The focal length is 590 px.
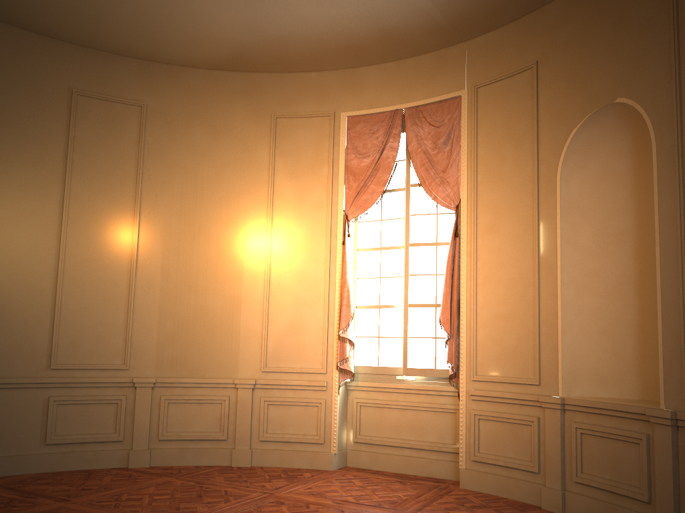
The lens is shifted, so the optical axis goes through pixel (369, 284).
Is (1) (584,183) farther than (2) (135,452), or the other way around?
(2) (135,452)

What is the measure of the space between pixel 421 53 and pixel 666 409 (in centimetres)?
413

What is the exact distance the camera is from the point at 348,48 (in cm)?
602

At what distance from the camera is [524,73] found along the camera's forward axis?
532 centimetres

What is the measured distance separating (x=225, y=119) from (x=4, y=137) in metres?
2.12

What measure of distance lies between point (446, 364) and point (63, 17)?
485 centimetres

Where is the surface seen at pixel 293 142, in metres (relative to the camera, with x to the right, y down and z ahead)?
(-0.84, -1.55, 6.48)

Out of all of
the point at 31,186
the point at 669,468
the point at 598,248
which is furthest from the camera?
the point at 31,186

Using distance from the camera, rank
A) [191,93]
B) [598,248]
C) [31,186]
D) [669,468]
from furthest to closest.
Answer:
[191,93] → [31,186] → [598,248] → [669,468]

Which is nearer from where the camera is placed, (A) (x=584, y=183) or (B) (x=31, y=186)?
(A) (x=584, y=183)

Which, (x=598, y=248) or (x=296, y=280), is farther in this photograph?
(x=296, y=280)

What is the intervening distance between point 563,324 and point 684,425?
1298 millimetres

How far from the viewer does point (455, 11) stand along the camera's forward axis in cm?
531

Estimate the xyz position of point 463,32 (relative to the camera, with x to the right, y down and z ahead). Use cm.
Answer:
(89, -241, 567)

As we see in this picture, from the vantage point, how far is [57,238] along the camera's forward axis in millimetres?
5836

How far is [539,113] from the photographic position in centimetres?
514

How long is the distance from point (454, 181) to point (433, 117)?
29.1 inches

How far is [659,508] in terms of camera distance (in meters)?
3.81

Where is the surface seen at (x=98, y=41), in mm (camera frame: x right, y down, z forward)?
(-2745, -2454, 6004)

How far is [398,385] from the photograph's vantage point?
6.02 meters

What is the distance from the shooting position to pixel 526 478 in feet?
16.2

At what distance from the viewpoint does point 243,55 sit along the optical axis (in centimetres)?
621

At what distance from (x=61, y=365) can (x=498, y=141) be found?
15.4 ft
